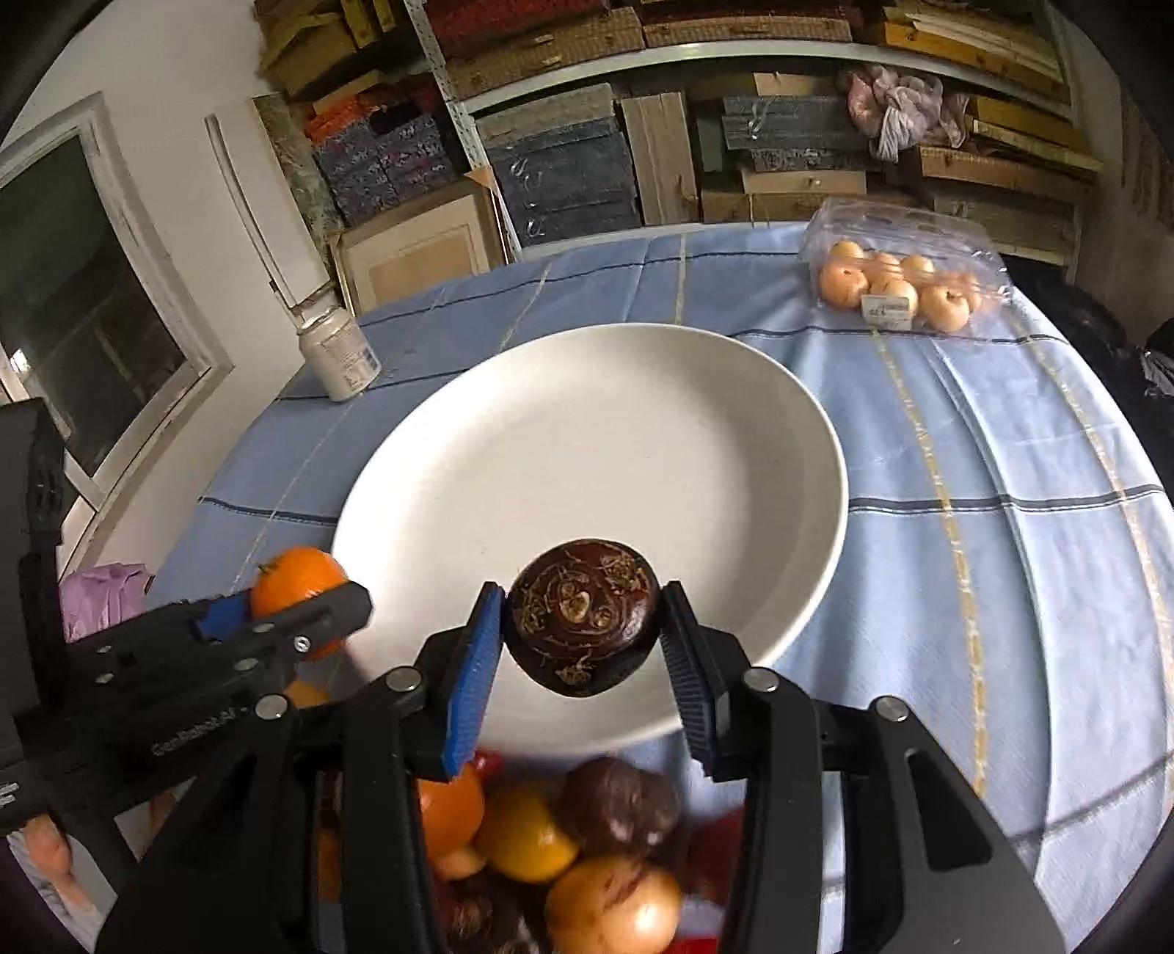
The true width of the dark fruit seen at [580, 621] is 38mm.
The dark fruit seen at [580, 621] appears at a camera distance of 105mm.
